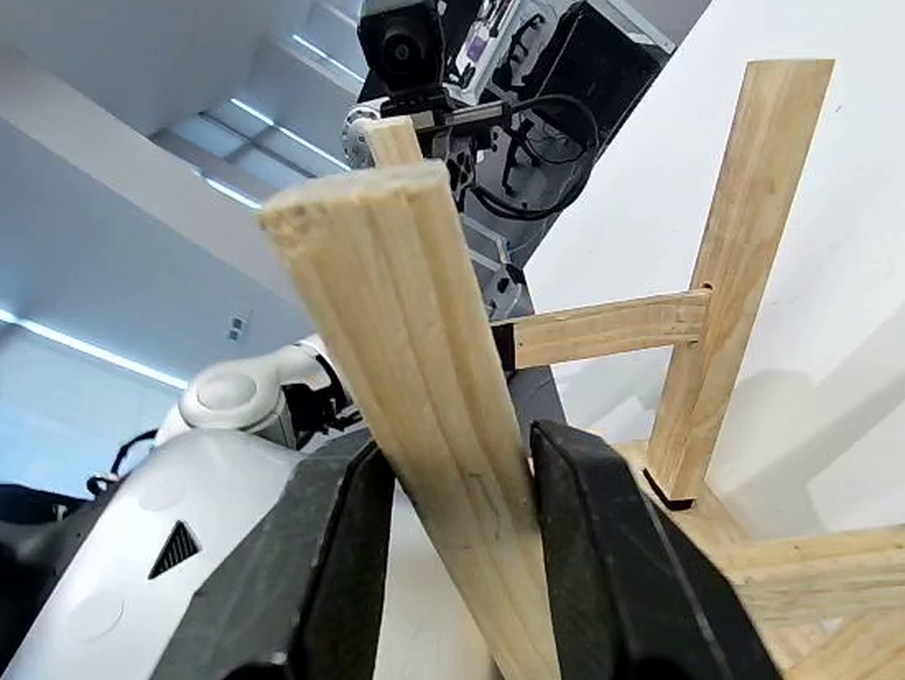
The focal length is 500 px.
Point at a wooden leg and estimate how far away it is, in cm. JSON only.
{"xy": [782, 91], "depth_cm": 18.5}
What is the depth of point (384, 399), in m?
0.081
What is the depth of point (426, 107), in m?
0.320
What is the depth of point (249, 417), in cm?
34.5
